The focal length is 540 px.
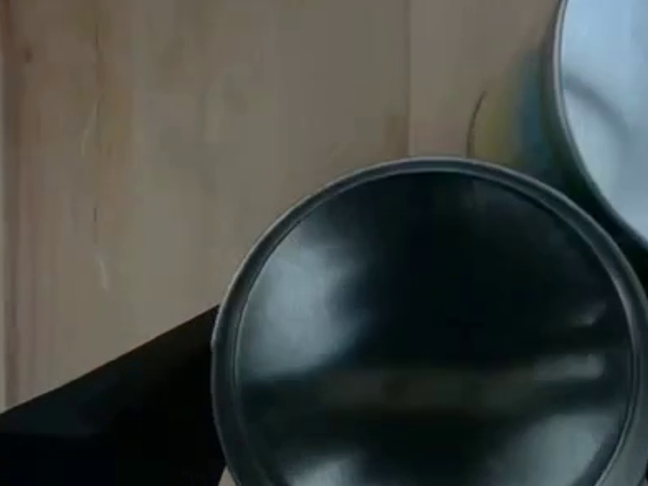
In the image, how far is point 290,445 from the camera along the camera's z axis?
79 millimetres

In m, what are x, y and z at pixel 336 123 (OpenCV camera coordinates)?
(0.004, -0.039, 0.172)

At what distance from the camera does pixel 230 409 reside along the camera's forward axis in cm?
8.0

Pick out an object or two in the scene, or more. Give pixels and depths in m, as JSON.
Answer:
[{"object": "silvery-topped can", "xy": [438, 343], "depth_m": 0.078}]

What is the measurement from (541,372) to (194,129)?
0.455 feet

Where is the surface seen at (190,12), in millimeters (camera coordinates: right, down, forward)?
(-43, -75, 177)

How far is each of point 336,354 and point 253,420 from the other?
15mm

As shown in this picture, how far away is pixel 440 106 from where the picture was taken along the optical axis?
6.62 inches

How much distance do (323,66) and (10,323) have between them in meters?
0.133

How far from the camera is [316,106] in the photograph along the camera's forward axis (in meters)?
0.173

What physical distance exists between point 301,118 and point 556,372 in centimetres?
12.3

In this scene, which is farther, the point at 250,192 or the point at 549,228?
the point at 250,192

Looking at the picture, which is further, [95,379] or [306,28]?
[306,28]

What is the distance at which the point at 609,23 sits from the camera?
0.072 metres

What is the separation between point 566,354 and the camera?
73 mm

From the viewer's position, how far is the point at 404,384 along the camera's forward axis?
78 mm

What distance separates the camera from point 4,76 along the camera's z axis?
0.611 ft

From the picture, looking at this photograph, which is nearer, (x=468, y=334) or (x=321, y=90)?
(x=468, y=334)
